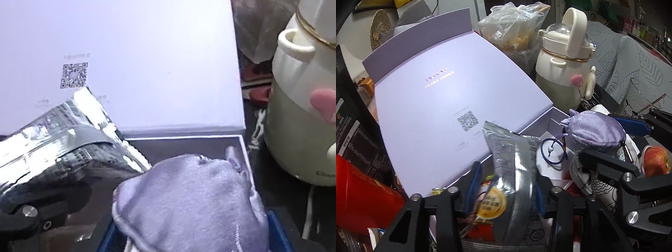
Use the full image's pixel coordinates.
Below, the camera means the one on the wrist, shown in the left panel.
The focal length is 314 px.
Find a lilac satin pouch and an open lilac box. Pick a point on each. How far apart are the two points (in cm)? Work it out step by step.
Lilac satin pouch: pixel (198, 219), depth ≈ 9.7 cm
Open lilac box: pixel (101, 25), depth ≈ 21.5 cm
Gap in the image plane ≈ 12.6 cm
Depth gap = 21.5 - 9.7 = 11.8 cm
Straight-line distance = sqrt(gap in the image plane^2 + depth gap^2) = sqrt(12.6^2 + 11.8^2) = 17.3 cm
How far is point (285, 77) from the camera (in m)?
0.186
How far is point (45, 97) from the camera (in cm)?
19.7
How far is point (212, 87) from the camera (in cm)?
20.0
